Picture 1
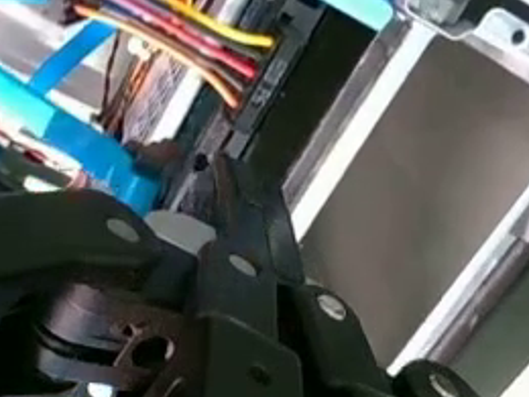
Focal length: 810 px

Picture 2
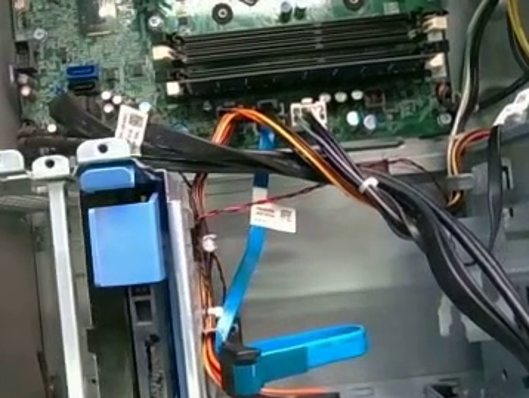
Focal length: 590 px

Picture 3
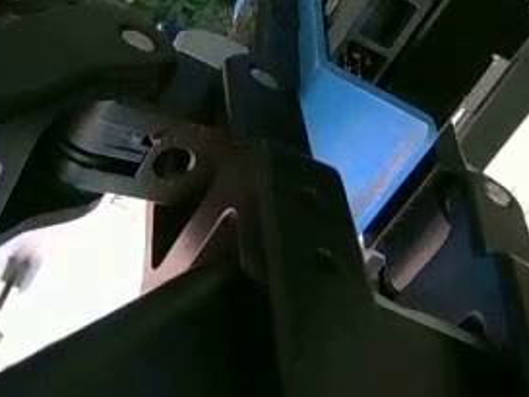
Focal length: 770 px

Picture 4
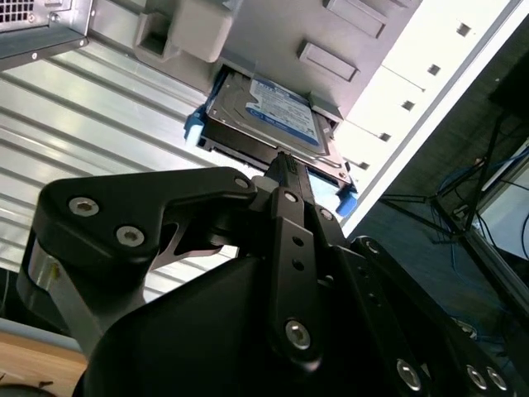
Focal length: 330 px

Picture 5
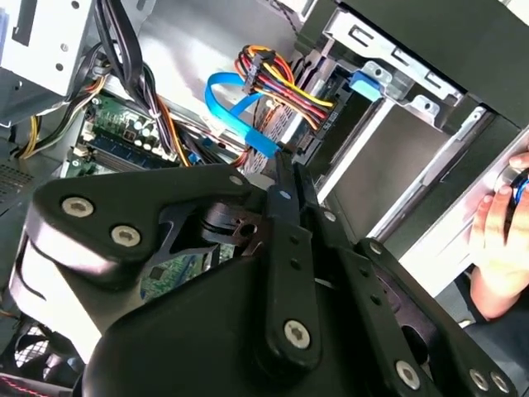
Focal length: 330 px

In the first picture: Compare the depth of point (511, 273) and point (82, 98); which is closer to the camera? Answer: Point (511, 273)
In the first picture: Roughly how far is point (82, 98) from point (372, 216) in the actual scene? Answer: Around 12.0 centimeters
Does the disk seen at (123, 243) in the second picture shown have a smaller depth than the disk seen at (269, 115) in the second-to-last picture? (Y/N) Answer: Y
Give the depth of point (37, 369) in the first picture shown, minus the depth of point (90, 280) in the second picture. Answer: -8.1 centimeters
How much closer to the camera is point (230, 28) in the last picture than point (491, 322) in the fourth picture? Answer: 143.6 centimeters
